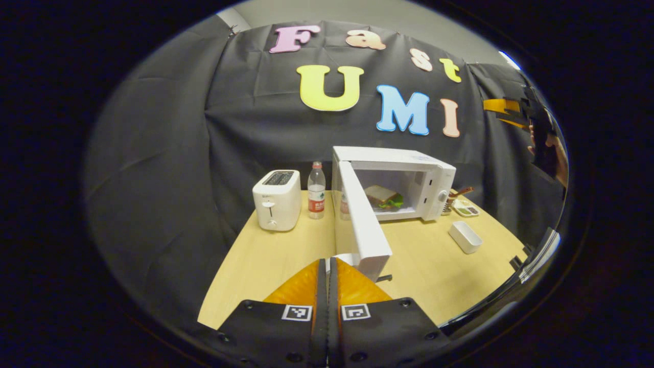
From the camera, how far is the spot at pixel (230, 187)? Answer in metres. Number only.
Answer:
0.805
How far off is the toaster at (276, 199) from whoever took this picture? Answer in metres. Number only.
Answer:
0.471
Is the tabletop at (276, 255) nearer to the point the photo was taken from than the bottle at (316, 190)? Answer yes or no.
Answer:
yes
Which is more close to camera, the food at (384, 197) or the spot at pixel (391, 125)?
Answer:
food at (384, 197)
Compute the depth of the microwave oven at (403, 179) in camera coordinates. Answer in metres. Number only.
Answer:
0.705
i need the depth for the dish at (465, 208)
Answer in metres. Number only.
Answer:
0.648
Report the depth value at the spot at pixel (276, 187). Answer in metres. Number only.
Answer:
0.491
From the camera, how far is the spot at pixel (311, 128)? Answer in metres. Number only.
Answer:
0.741
